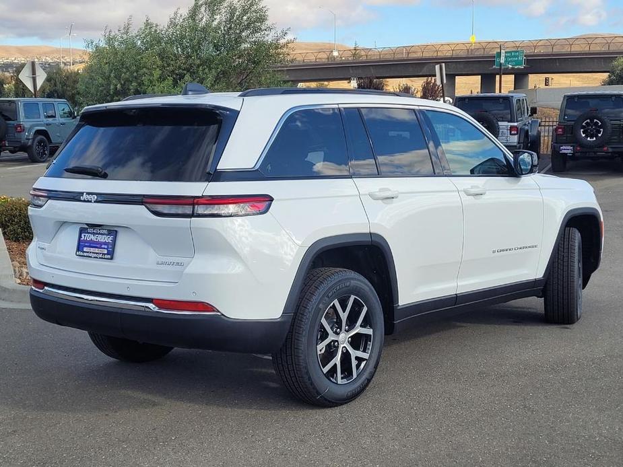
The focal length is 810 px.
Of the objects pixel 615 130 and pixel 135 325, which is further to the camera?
pixel 615 130

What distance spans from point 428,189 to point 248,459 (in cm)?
220

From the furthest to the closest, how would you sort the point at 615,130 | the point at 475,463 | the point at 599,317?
the point at 615,130 > the point at 599,317 > the point at 475,463

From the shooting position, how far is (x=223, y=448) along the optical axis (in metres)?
4.14

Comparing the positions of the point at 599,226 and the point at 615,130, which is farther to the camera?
the point at 615,130

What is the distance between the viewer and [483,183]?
5809mm

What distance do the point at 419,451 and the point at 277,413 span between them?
0.95m

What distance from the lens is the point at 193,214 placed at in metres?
4.15

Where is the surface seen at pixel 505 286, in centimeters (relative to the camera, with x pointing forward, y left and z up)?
(606, -144, -39)

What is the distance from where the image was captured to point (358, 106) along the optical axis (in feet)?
17.0

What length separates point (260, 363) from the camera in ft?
18.8

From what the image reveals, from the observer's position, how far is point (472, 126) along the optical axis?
5957 millimetres

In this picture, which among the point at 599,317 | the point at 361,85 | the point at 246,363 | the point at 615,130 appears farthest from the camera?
the point at 361,85

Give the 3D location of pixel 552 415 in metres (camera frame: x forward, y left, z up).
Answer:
(4.57, -1.35, -1.02)

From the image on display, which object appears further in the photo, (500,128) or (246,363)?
(500,128)

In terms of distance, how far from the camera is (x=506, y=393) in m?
4.96

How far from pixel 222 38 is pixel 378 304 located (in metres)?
18.6

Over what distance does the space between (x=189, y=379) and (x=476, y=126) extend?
8.98 feet

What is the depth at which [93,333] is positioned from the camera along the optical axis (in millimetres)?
5570

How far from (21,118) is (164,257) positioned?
23.2 metres

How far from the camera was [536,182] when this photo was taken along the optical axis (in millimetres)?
6312

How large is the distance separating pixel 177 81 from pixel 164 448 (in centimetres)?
1929

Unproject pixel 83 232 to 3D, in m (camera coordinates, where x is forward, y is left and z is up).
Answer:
(4.62, 1.29, 0.01)
